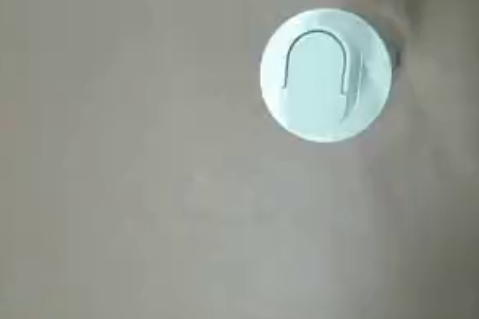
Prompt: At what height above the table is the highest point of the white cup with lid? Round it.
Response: 25 centimeters

